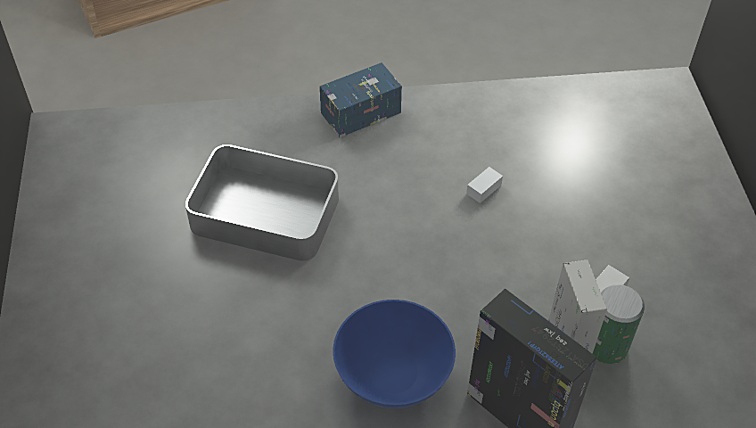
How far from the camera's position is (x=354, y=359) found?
1498 millimetres

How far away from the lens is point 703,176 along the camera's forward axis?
1761 mm

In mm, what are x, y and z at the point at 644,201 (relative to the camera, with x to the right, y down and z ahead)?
(459, -22, 1724)

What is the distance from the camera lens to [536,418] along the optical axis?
1369 millimetres

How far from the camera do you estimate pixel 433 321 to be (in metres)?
1.498

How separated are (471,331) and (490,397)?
0.146 meters

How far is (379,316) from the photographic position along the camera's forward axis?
1.519 meters

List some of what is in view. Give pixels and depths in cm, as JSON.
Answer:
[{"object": "block", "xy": [484, 185], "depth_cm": 171.2}, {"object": "can", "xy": [619, 323], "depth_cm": 142.7}]

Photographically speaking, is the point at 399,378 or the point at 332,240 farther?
the point at 332,240

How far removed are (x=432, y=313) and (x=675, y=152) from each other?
0.605 metres

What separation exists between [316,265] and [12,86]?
62.1cm

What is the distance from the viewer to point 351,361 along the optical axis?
1.493 metres

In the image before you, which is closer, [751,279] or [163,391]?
[163,391]

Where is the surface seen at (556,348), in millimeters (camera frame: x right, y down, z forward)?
(228, 171, 1276)

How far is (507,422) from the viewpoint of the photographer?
56.60 inches

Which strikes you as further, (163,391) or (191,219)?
(191,219)

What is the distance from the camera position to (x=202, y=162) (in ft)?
5.809

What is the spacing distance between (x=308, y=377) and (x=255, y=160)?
1.382ft
